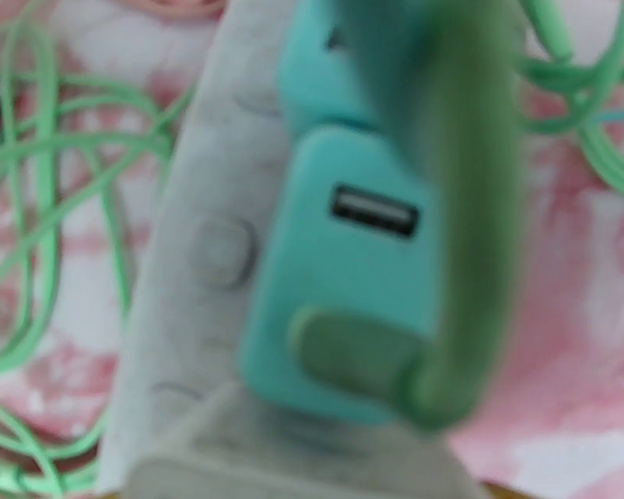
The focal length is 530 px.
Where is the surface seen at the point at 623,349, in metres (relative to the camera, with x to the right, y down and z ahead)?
(0.097, 0.030, 0.137)

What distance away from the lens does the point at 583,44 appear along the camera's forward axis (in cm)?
14.5

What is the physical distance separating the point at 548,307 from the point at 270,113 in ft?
0.313

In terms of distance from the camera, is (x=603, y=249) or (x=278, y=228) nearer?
(x=278, y=228)

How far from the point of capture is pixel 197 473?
58 millimetres

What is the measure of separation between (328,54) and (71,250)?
4.65 inches

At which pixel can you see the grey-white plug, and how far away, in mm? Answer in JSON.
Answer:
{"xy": [250, 482], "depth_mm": 58}

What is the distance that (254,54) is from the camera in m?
0.121

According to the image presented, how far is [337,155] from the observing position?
0.231ft

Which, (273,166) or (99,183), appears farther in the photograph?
(99,183)

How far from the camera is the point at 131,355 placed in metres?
0.118

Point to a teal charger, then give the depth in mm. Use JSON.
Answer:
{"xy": [343, 279], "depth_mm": 70}

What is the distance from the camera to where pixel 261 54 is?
0.396 feet

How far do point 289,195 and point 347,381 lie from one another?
1.10 inches

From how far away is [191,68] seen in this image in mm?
156

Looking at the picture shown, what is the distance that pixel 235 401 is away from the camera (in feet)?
0.283

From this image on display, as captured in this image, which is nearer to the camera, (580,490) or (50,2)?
(580,490)

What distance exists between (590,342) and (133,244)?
143mm

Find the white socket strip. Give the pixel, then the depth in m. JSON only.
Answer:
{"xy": [195, 202], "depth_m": 0.119}

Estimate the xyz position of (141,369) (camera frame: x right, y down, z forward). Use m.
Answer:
(-0.041, 0.028, 0.118)
